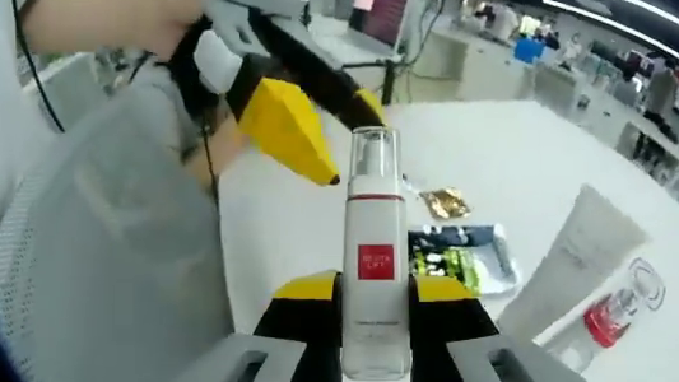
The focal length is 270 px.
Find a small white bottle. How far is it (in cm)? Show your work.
Pixel: (375, 259)
Edges: (344, 254), (407, 254)
Size in the image = 407 - 344 = 63 px
True size ≈ 2.6 cm
Distance = focal length · true size / size in the image = 270 · 2.6 / 63 = 11.1 cm
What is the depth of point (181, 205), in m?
0.27
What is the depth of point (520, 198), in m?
0.43
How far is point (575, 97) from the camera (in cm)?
150.2
